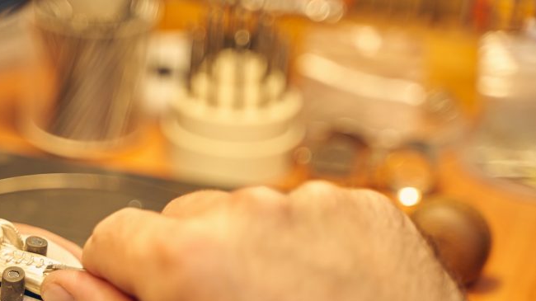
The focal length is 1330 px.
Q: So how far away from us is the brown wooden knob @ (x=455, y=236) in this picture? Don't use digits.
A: sixty-two centimetres
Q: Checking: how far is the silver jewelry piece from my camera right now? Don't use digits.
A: forty-nine centimetres
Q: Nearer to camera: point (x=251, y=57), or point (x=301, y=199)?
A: point (x=301, y=199)
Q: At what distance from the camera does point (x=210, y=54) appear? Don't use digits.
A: seventy-seven centimetres
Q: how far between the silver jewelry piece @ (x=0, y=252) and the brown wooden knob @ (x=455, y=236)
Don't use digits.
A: twenty-four centimetres
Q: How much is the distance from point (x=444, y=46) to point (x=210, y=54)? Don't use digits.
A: twenty centimetres
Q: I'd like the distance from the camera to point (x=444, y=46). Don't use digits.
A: eighty-eight centimetres
